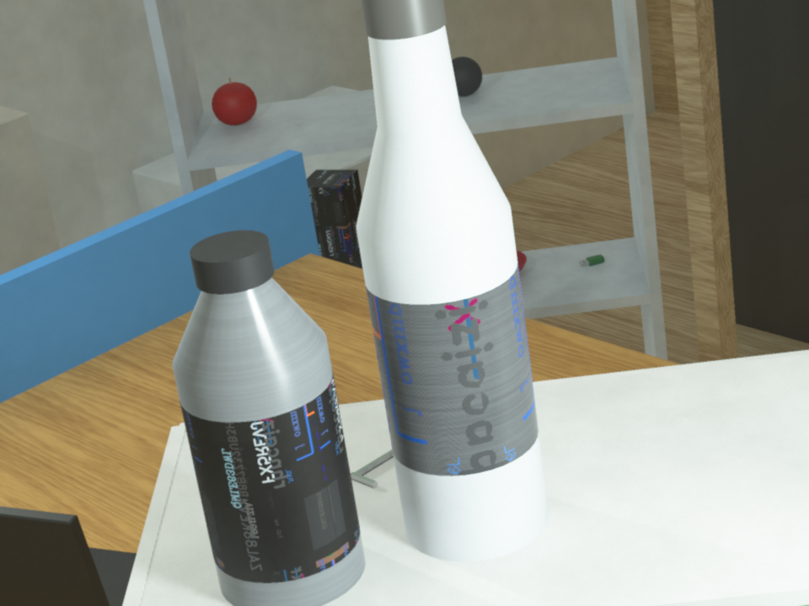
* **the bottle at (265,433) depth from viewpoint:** 68.4 cm.
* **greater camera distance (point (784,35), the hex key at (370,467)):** Point (784,35).
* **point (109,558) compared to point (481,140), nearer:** Point (109,558).
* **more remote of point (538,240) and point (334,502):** Point (538,240).
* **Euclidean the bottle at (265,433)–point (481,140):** 377.6 cm.
